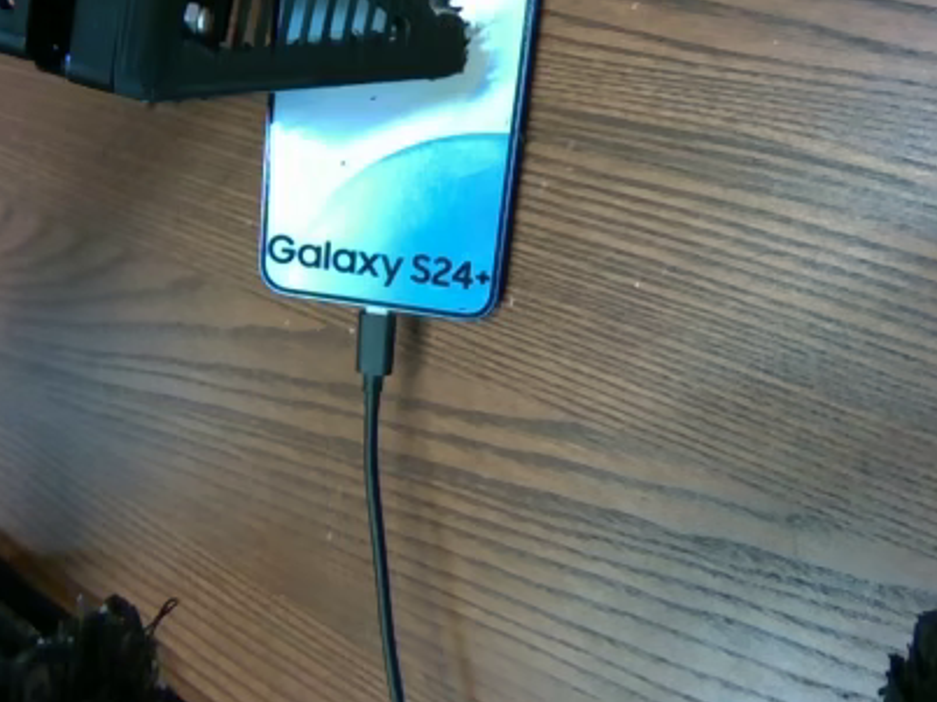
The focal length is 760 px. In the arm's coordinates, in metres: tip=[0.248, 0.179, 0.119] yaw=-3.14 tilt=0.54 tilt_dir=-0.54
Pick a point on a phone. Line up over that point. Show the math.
Phone: pixel (392, 155)
Where the gripper would land: (762, 428)
Offset right in the image ≈ -0.115 m
Offset up in the image ≈ 0.078 m
Image right, in the arm's axes = (cos(yaw), sin(yaw)) = (cos(-3.14), sin(-3.14)) = (-1.000, -0.002)
Image up, in the arm's axes = (-sin(yaw), cos(yaw)) = (0.002, -1.000)
Move = offset right * image right + offset up * image up = -0.115 * (-1.000, -0.002) + 0.078 * (0.002, -1.000) = (0.115, -0.078) m
Goal = tip + move = (0.248, 0.179) + (0.115, -0.078) = (0.363, 0.101) m
Length of the move = sqrt(0.115^2 + (-0.078)^2) = 0.139 m
Lined up before moving (within 0.02 m)? 0.139 >= 0.02, so no
